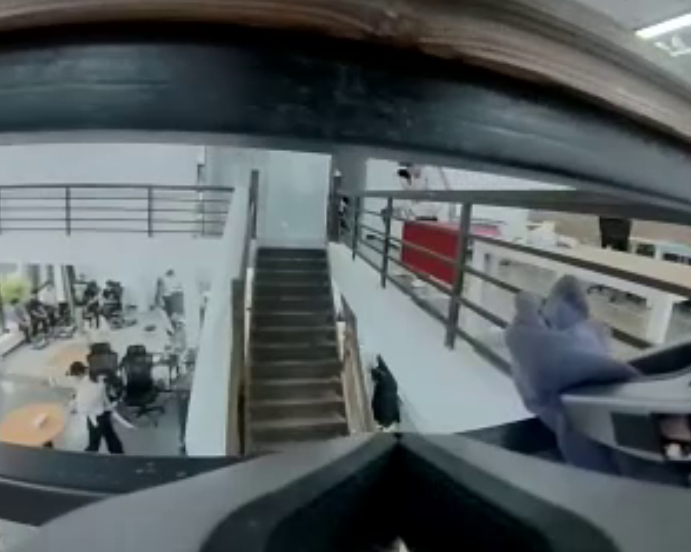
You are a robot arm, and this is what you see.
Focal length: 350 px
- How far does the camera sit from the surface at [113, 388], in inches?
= 209.1
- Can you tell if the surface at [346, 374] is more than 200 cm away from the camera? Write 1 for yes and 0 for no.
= 1
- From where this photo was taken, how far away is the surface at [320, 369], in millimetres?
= 4691
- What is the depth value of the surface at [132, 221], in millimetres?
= 5861
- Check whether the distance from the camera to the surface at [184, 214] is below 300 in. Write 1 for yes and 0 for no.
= 1
